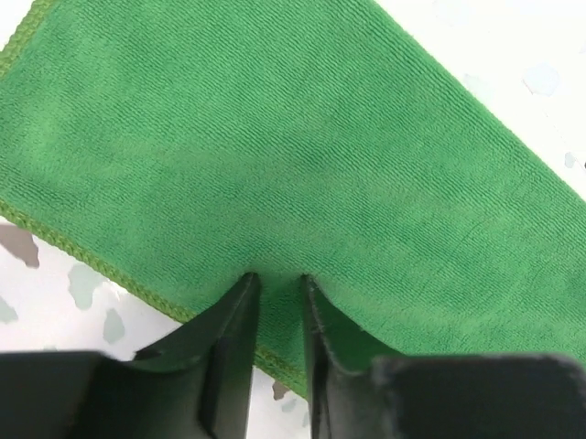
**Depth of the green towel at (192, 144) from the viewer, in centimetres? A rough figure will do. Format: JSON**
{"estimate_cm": 14}

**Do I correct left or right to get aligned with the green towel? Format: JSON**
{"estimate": "left"}

